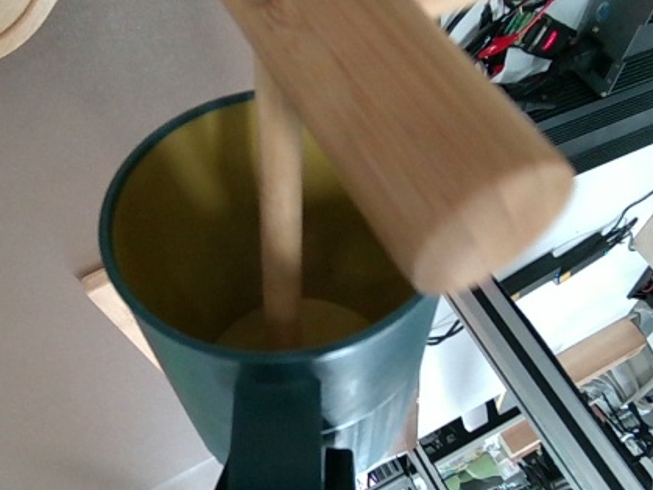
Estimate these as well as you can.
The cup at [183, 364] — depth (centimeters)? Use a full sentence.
The cup at [183, 364] lies at roughly 12.4 centimeters from the camera.

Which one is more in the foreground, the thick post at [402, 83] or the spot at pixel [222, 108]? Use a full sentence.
Of the thick post at [402, 83] and the spot at pixel [222, 108], the camera is closer to the thick post at [402, 83].

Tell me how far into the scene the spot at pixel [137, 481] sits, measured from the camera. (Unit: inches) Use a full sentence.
The spot at pixel [137, 481] is at a depth of 35.7 inches.

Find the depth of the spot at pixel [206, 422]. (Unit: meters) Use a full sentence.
Measured from the camera, the spot at pixel [206, 422] is 0.146 meters away.

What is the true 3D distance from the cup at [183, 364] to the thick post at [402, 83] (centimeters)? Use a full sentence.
Taking depth into account, the cup at [183, 364] and the thick post at [402, 83] are 7.7 centimeters apart.

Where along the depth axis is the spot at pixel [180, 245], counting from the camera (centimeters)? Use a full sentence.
The distance between the lens and the spot at pixel [180, 245] is 16.3 centimeters.

